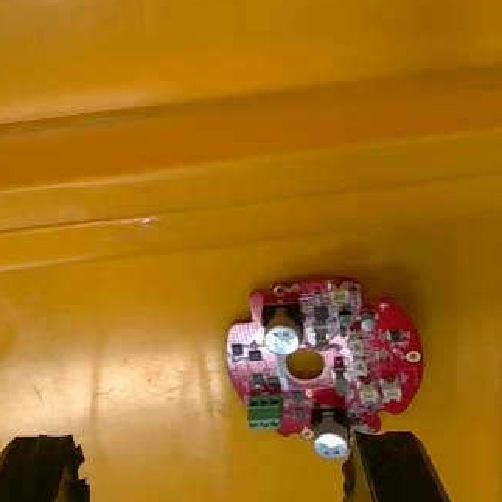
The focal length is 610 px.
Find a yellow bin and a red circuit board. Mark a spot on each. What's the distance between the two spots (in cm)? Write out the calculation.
Yellow bin: pixel (115, 27), depth ≈ 24.2 cm
Red circuit board: pixel (366, 361), depth ≈ 28.2 cm
Gap in the image plane ≈ 18.2 cm
Depth gap = 28.2 - 24.2 = 4.0 cm
Straight-line distance = √(gap in the image plane² + depth gap²) = √(18.2² + 4.0²) = 18.6 cm
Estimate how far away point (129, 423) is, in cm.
30.9
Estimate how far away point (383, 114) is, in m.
0.218
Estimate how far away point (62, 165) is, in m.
0.210
